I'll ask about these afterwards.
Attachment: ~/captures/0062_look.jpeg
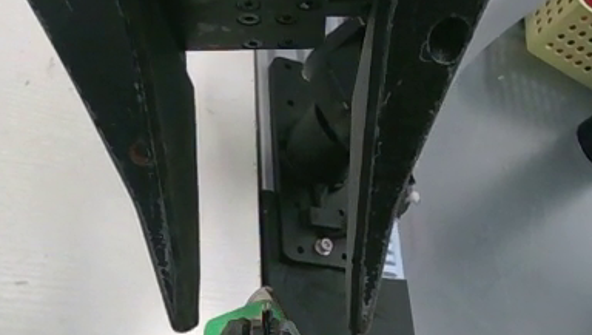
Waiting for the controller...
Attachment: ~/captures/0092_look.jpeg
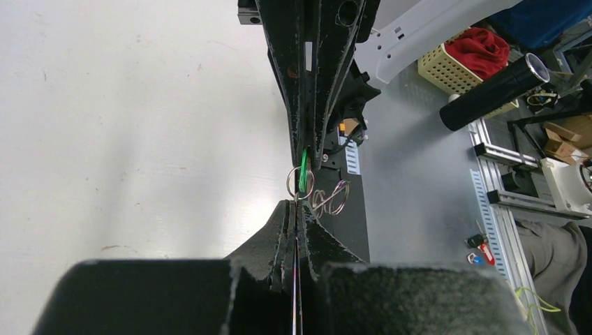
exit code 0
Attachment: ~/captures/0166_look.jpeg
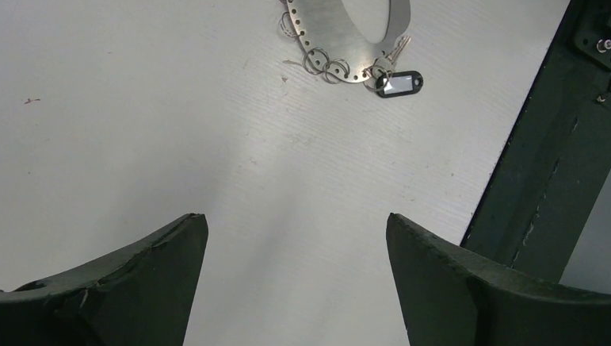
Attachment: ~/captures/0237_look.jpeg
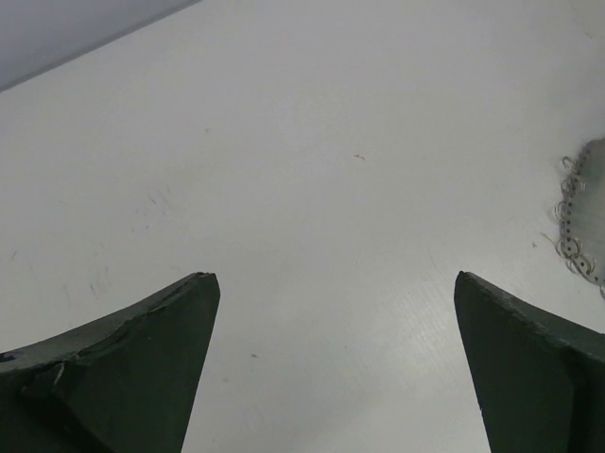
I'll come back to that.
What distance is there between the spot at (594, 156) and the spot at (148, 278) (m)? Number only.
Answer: 0.499
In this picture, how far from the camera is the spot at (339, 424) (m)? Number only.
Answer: 0.384
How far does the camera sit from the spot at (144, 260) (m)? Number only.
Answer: 0.460
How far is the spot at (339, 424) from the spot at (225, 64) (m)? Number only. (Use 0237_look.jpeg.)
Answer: 0.430
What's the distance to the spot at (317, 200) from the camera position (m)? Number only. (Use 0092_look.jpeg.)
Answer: 0.492
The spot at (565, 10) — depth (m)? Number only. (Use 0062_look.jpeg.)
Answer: 0.763
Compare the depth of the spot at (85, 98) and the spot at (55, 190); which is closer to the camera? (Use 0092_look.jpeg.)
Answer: spot at (55, 190)
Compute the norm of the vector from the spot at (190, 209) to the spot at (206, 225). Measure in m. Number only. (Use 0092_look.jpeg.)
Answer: 0.028
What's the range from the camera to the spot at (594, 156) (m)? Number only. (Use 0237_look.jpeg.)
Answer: 0.415
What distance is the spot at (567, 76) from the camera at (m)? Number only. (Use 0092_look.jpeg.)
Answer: 2.842
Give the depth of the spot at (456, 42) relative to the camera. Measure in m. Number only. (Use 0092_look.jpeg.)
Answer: 0.783
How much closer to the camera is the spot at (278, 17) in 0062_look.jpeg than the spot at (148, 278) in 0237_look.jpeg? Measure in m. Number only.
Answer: 0.286
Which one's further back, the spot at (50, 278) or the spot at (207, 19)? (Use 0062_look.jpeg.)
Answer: spot at (50, 278)
